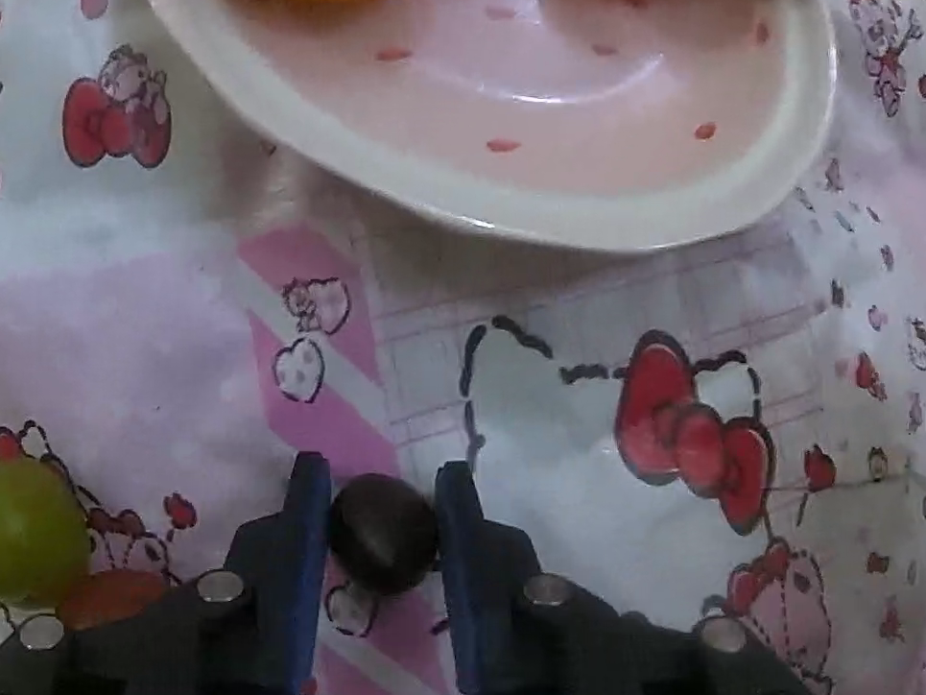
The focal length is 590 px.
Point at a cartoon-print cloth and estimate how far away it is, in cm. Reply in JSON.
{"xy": [106, 287], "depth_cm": 11.9}
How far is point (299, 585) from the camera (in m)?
0.084
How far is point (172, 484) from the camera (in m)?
0.119
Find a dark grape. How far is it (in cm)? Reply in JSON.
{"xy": [382, 543], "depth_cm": 11.2}
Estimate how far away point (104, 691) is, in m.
0.062
